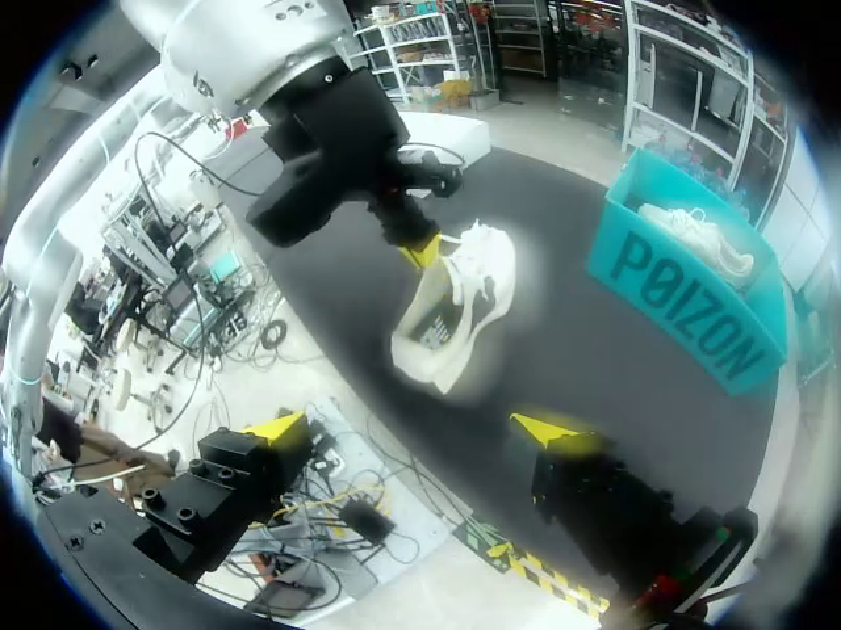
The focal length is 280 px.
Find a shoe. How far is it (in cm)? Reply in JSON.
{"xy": [465, 289], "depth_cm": 33.0}
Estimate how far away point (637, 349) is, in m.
0.320
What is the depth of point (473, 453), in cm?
32.2
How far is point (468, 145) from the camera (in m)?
0.596
